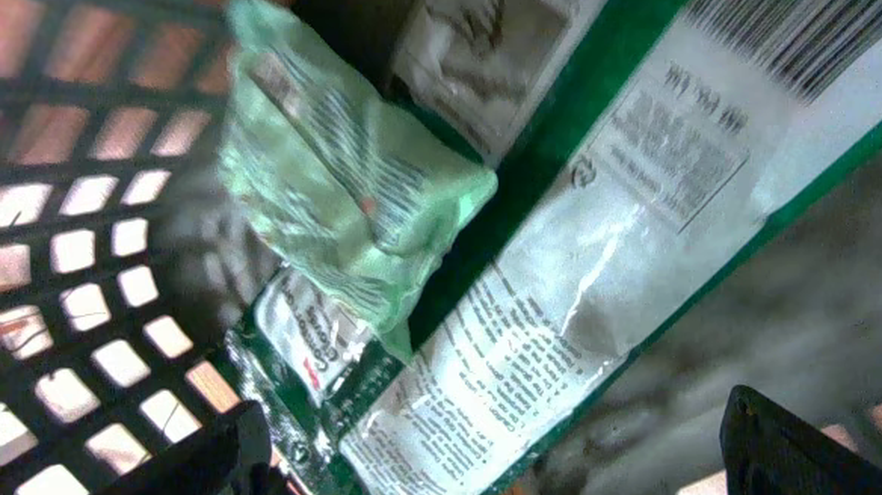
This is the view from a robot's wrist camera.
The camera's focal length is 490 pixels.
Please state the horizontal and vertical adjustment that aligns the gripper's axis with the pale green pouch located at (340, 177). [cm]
4.9 cm to the left, then 2.1 cm up
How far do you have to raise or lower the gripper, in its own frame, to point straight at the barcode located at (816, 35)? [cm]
6.8 cm up
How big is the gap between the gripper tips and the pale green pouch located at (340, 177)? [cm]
10.8 cm
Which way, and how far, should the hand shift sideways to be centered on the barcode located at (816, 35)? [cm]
7.5 cm to the right
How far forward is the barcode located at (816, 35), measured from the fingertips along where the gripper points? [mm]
49 mm
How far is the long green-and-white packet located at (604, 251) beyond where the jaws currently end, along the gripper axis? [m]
0.056 m
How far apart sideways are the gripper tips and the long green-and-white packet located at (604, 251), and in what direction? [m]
0.035 m to the right
